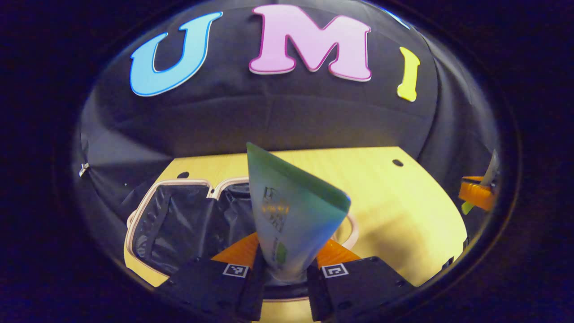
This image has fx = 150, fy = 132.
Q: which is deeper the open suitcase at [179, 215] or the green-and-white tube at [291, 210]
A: open suitcase
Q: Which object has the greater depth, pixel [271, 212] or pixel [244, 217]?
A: pixel [244, 217]
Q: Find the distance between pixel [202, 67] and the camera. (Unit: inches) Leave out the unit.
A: 9.6
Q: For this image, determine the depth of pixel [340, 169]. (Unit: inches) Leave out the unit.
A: 18.7
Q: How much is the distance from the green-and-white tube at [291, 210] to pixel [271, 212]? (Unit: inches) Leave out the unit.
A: 0.6
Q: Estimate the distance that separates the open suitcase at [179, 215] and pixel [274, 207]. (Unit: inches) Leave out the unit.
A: 13.3
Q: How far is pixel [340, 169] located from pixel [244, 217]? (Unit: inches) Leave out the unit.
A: 13.9
